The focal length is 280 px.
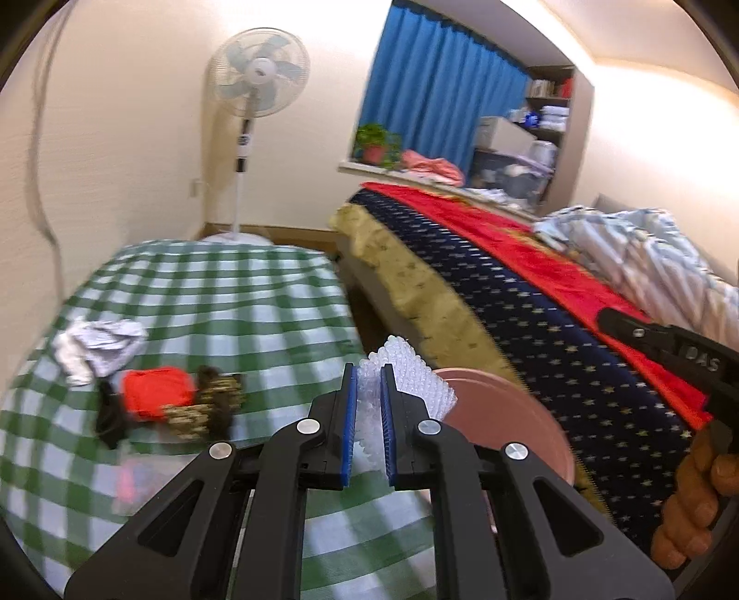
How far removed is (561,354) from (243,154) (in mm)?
1360

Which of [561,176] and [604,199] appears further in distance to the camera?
[561,176]

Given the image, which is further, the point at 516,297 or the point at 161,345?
the point at 516,297

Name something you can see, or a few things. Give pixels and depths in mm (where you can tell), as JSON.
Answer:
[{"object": "bed", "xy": [531, 296], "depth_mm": 390}, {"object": "pink bin", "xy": [513, 406], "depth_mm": 371}, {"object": "crumpled paper ball", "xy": [99, 344]}, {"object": "counter", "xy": [231, 296], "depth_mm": 403}, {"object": "red wrapper", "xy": [157, 393], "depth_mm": 194}, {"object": "brown patterned wrapper", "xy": [208, 402], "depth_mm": 196}]

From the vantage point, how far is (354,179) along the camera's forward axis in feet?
5.112

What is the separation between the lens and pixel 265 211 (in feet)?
4.772

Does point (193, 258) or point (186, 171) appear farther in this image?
point (186, 171)

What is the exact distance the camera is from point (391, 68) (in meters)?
1.700

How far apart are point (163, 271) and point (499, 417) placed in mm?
619

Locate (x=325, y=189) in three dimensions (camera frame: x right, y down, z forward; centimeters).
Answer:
(-25.2, -64.4, 152.4)

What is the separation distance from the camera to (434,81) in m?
1.835

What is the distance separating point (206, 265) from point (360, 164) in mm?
1345

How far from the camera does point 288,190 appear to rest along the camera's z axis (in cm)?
144.3

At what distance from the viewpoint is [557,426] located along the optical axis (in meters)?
0.308

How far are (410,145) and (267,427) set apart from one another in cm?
240.6

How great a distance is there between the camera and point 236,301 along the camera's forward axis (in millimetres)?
390

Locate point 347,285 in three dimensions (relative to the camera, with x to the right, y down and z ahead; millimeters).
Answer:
(-103, -77, 1304)

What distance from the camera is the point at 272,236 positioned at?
1516 mm
